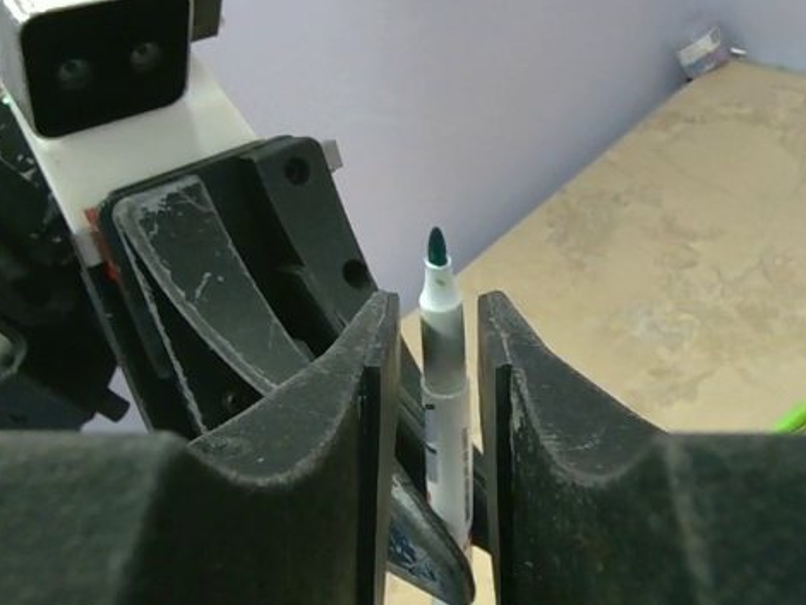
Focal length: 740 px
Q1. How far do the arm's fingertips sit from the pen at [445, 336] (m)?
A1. 0.015 metres

